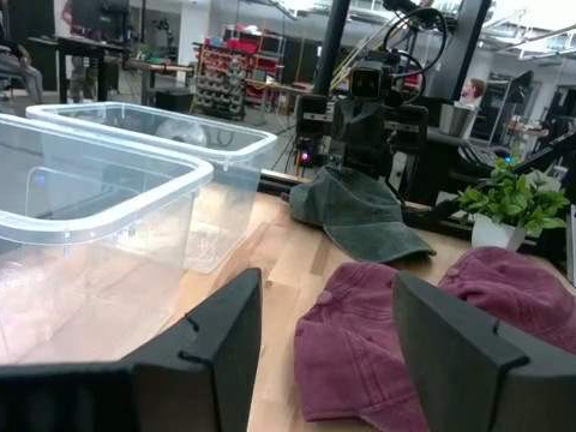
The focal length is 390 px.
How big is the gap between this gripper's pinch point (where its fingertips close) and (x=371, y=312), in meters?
0.333

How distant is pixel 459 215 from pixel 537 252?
16.1 cm

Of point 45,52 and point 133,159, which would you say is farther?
point 45,52

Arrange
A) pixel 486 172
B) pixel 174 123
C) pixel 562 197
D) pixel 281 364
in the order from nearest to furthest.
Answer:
pixel 281 364
pixel 174 123
pixel 562 197
pixel 486 172

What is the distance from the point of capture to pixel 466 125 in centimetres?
117.6

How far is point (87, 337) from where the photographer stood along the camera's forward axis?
0.854ft

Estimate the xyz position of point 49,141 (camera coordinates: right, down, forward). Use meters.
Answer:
(-0.251, -0.079, 0.414)

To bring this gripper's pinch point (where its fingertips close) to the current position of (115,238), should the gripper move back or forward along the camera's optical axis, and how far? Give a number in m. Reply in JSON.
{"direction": "forward", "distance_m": 0.150}

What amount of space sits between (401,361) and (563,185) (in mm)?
645

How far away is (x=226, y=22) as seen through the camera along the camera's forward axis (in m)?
4.367

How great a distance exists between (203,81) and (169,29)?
0.996 meters

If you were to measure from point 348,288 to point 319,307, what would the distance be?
56mm

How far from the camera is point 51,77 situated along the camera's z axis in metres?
4.019

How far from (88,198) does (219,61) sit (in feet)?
12.891

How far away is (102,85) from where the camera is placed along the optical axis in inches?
154.07

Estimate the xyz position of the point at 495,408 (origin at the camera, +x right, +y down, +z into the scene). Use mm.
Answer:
(34, 31, 61)

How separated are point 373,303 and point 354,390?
151mm

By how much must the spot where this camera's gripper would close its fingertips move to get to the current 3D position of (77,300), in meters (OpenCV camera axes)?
(-0.145, 0.033, 0.136)

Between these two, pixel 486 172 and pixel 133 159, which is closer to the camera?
pixel 133 159

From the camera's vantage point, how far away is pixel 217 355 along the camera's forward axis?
6.2 cm

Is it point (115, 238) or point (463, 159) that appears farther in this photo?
point (463, 159)

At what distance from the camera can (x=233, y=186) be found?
1.498 feet

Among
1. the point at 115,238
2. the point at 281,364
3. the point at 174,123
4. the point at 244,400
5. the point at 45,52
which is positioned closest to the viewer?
the point at 244,400

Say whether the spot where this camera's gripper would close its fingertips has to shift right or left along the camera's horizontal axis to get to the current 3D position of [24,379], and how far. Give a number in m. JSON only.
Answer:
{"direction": "left", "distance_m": 0.037}

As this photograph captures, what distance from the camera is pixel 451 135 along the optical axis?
118.4cm

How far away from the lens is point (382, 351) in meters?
0.309

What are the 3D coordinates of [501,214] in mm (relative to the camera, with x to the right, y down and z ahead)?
(379, -3, 678)
